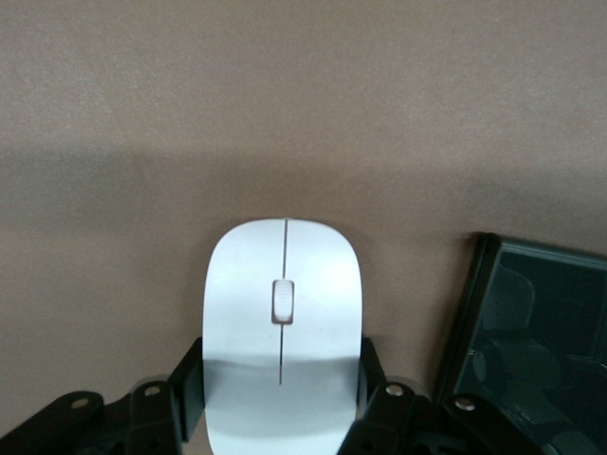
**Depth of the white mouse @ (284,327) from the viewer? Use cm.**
12.7 cm

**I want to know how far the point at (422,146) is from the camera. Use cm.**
13.5 cm

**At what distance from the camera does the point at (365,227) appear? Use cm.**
14.2 cm

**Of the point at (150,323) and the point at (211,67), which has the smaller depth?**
The point at (211,67)

